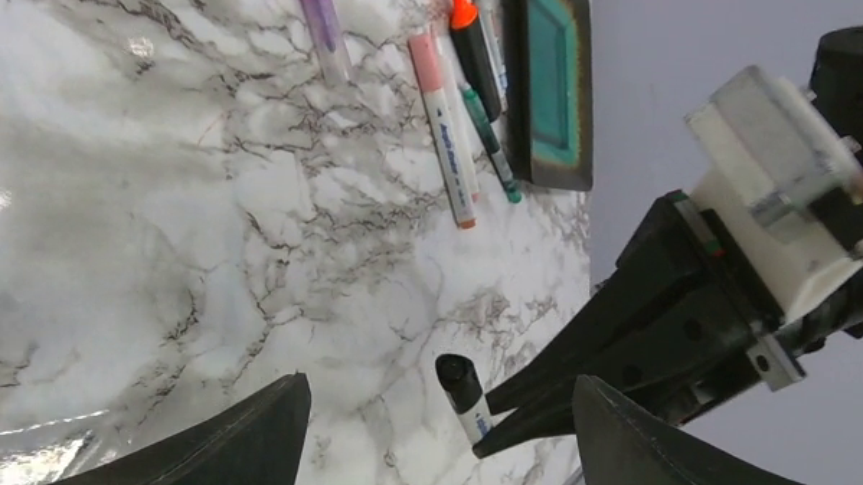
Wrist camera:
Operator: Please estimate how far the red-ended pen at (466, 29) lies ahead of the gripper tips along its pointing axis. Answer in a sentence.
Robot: To be level with the red-ended pen at (466, 29), the gripper must still advance 0.30 m.
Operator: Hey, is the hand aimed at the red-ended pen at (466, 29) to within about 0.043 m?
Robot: yes
